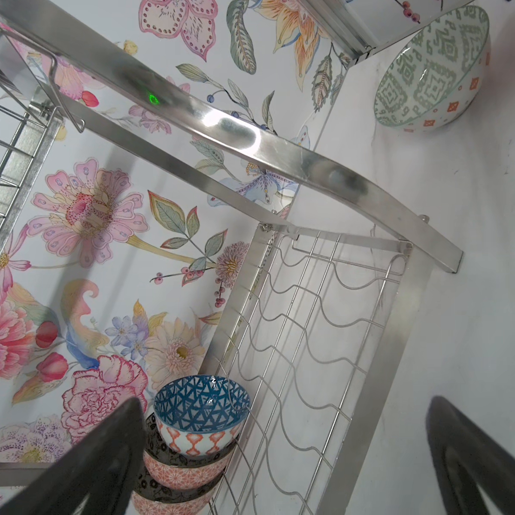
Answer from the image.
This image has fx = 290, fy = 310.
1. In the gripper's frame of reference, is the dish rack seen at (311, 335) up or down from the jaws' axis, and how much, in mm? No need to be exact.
down 162 millimetres
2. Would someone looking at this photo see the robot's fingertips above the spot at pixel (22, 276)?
no
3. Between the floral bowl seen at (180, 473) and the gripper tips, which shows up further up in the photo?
the gripper tips
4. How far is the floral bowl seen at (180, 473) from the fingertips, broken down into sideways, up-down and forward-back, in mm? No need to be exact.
left 111 millimetres, down 242 millimetres and forward 109 millimetres
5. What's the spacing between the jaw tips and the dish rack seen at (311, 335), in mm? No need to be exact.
271 millimetres
